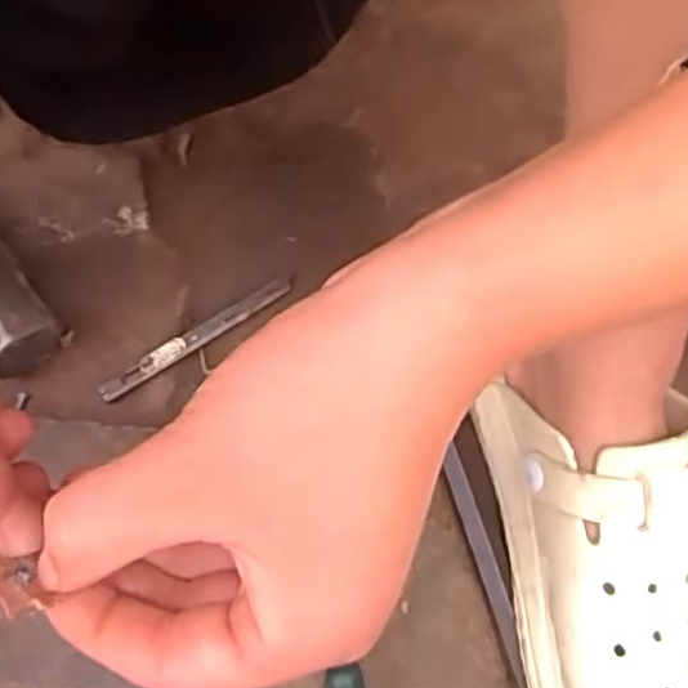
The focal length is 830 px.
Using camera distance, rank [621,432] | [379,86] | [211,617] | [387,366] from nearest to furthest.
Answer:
[387,366]
[211,617]
[621,432]
[379,86]

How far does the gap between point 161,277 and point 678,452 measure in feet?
0.978

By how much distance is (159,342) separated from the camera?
47.9 centimetres

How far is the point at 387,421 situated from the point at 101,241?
36.8 centimetres

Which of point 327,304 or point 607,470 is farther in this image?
point 607,470

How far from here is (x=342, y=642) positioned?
18.3 cm

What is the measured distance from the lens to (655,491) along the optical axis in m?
0.360

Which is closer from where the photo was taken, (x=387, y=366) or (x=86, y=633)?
(x=387, y=366)

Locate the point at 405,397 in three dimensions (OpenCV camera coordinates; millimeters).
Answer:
(13, 12, 180)

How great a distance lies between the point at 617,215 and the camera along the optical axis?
180mm

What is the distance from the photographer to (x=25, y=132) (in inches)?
20.92

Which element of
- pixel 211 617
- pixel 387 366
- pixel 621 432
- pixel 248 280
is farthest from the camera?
pixel 248 280

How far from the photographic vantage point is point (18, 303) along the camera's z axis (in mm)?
441

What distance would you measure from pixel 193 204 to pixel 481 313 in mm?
371

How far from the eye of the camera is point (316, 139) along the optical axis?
539 millimetres

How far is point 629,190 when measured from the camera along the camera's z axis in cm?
18.3

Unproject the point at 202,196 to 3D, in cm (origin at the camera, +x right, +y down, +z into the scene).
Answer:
(-8.8, -9.2, 52.2)

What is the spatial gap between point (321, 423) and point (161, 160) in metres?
0.394

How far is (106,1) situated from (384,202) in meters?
0.214

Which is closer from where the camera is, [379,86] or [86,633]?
[86,633]

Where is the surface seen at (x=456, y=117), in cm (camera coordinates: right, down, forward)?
(7.4, -14.8, 55.2)

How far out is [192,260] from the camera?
0.501 meters

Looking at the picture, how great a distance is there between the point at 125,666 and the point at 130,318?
1.002 feet
